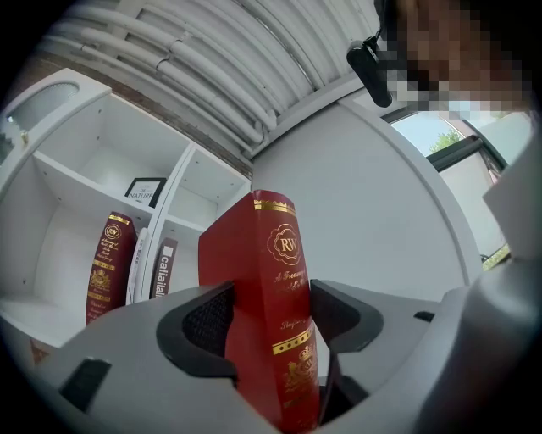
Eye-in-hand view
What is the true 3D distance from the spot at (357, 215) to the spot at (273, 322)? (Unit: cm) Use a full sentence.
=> A straight line from the spot at (357, 215) to the spot at (273, 322) would be 62.5 centimeters long.
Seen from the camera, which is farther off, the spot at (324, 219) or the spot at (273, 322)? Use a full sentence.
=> As for the spot at (324, 219) and the spot at (273, 322), the farther away is the spot at (324, 219).
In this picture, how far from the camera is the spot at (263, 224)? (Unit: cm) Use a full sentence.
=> Measured from the camera, the spot at (263, 224) is 10.0 centimeters away.
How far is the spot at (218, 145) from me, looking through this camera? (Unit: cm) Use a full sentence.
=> The depth of the spot at (218, 145) is 99.5 centimeters.
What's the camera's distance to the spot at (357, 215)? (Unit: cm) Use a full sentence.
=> Relative to the camera, the spot at (357, 215) sits at a depth of 54.1 centimeters.
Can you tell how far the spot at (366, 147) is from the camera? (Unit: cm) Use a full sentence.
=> The spot at (366, 147) lies at roughly 60.3 centimeters from the camera.
